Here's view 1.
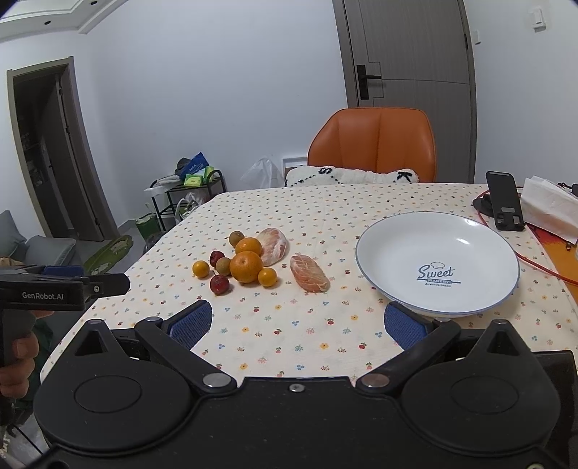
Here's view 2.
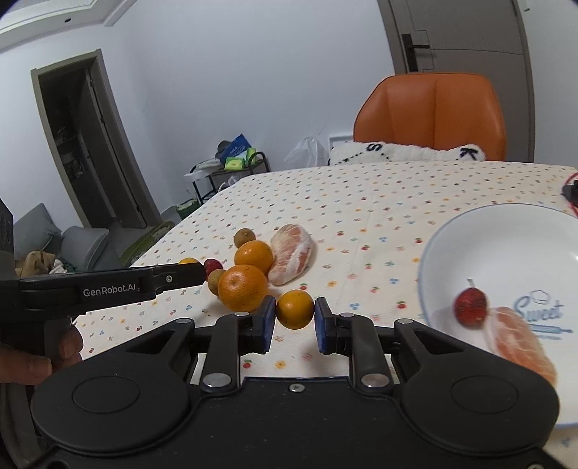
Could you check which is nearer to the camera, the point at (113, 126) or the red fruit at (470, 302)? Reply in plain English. That's the red fruit at (470, 302).
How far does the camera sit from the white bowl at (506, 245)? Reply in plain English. The camera is 7.4in from the white bowl at (506, 245).
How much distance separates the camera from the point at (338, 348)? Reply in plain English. The camera is 3.8in from the point at (338, 348).
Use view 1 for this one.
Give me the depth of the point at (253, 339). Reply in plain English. Roughly 10.5in.
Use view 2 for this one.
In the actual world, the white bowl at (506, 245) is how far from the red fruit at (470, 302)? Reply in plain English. Just about 3.6in.
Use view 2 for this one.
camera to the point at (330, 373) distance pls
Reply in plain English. I'd say 6.3in.
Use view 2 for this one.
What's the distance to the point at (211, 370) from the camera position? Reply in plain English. About 2.4in from the camera.
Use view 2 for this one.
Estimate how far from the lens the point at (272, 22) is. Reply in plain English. 52.2in from the camera.
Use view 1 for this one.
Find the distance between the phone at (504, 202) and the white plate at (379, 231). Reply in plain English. Roughly 10.2in in a straight line.
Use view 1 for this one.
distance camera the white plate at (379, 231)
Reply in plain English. About 14.0in from the camera.
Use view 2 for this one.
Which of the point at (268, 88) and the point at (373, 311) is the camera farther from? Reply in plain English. I think the point at (268, 88).
